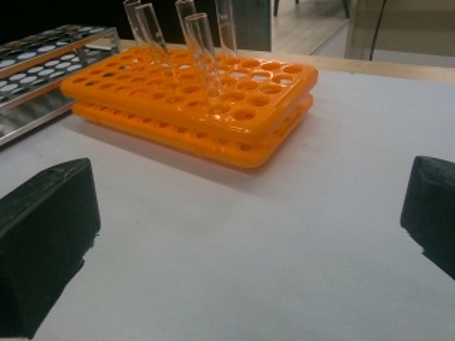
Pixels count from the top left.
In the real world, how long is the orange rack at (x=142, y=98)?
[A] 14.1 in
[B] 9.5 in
B
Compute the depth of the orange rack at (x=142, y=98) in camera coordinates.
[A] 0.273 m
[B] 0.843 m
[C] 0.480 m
A
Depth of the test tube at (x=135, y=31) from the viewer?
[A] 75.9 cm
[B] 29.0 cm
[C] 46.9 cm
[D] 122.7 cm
B
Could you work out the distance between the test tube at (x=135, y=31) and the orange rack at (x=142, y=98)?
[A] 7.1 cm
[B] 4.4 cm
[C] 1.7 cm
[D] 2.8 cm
A
